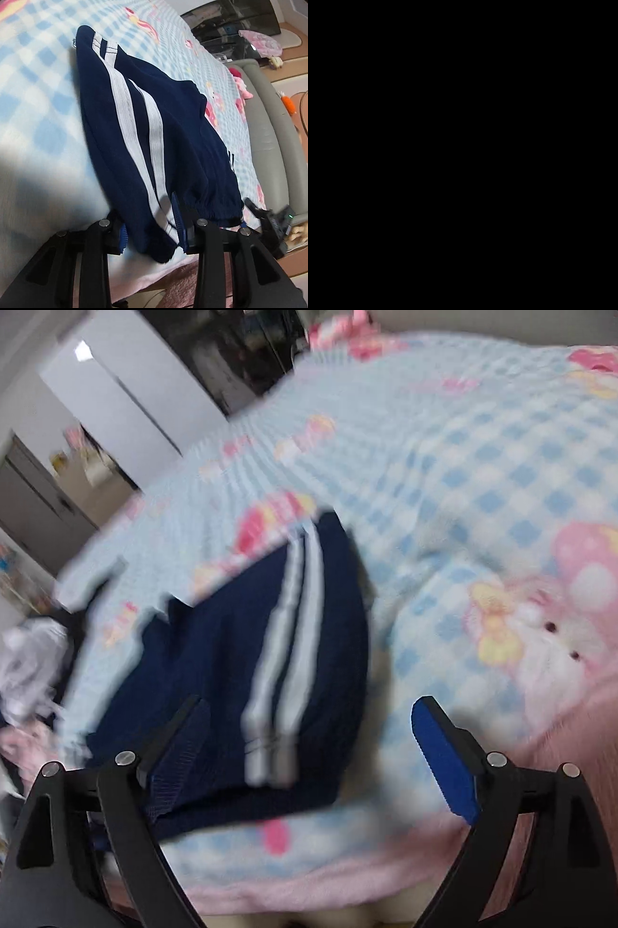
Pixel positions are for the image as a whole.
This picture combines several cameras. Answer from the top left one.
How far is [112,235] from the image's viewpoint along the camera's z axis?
0.214 feet

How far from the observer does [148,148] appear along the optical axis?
4.05 inches

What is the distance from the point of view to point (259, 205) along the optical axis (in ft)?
1.596

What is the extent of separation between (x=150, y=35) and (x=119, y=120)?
0.744 feet

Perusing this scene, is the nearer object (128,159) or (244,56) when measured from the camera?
(128,159)

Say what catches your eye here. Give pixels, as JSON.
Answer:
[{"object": "blue-checked blanket", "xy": [24, 106]}]

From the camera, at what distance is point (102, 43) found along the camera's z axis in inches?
3.97

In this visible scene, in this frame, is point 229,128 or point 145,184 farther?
point 229,128

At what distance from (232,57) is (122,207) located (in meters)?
2.496

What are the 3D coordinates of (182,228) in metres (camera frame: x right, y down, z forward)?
(0.016, 0.041, 0.072)

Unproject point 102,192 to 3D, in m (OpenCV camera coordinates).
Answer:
(-0.031, 0.023, 0.082)

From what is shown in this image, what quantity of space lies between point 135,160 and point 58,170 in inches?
1.86

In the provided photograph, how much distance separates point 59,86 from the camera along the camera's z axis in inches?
2.57

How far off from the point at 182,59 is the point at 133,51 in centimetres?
27.6

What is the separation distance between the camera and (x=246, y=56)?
59.08 inches

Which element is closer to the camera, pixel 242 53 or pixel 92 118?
pixel 92 118

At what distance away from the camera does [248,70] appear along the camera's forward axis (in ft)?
3.444

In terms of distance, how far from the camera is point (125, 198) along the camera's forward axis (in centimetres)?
8.4
